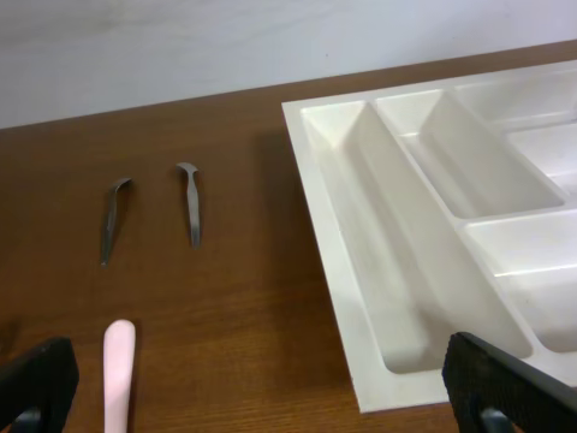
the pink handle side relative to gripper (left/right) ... Left.
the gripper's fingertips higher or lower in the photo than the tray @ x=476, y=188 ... Lower.
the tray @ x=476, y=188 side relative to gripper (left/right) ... Right.
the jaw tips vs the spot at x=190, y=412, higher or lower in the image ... Higher.
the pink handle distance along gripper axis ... 13.8 centimetres.
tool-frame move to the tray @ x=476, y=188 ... Right 19.3 centimetres, then down 5.9 centimetres, then forward 25.7 centimetres.
